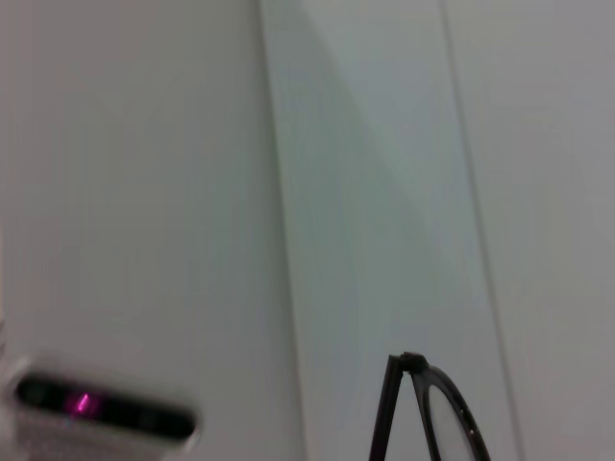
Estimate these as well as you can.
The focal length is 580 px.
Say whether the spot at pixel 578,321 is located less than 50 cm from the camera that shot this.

Yes

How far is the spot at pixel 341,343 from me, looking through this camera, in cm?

50.4 cm

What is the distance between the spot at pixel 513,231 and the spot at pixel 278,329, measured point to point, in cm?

20.3 cm

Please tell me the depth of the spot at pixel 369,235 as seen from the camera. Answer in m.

0.501 m

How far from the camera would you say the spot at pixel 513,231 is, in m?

0.453 m

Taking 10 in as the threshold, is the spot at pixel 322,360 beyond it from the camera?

Yes

